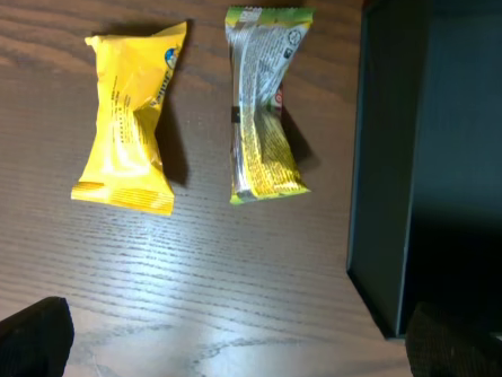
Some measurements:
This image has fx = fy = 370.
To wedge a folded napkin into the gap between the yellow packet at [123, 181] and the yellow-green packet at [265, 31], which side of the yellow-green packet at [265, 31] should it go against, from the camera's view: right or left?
left
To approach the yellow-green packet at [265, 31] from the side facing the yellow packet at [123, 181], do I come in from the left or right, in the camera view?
left
